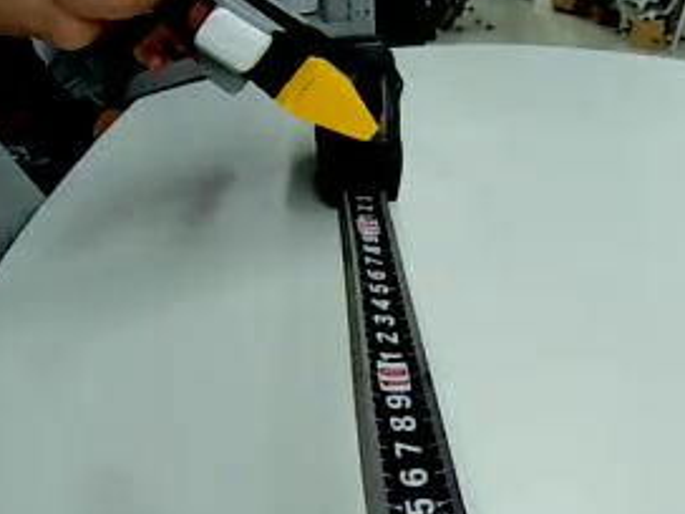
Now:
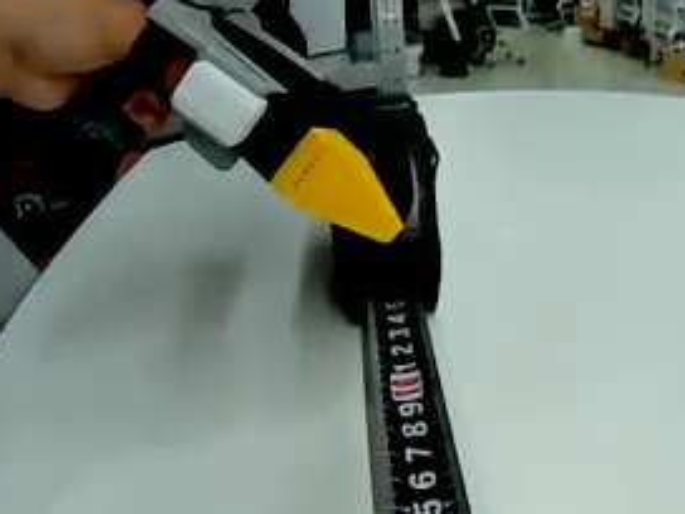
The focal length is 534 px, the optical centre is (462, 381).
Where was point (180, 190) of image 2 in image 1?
[175, 123]
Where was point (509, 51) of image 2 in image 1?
[479, 17]
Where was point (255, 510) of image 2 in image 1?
[249, 333]
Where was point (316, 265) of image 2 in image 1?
[300, 171]
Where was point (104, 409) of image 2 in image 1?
[118, 282]
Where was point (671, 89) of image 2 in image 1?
[642, 52]
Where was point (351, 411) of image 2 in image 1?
[326, 267]
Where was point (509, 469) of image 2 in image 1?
[450, 300]
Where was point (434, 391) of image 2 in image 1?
[392, 242]
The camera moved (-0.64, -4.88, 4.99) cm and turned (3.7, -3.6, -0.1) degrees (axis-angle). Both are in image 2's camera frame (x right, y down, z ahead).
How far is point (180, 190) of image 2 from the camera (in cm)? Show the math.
Match in image 1: (175, 123)
Lens distortion: too large to triangulate
Estimated depth: about 37.2 cm
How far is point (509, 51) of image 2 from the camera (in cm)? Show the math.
Match in image 1: (479, 17)
Lens distortion: too large to triangulate
Estimated depth: about 413.4 cm
